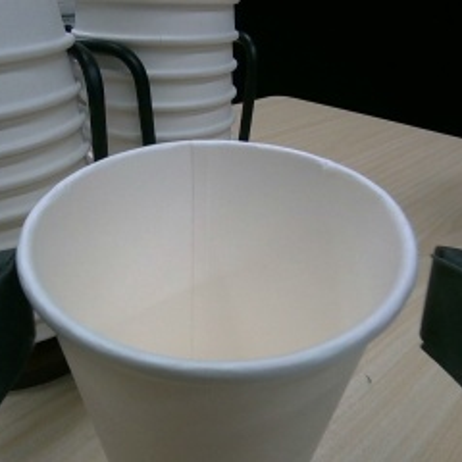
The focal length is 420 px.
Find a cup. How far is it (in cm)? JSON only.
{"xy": [216, 289], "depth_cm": 14.1}
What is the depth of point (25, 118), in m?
0.139
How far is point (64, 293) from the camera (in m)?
0.088
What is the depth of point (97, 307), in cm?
10.2
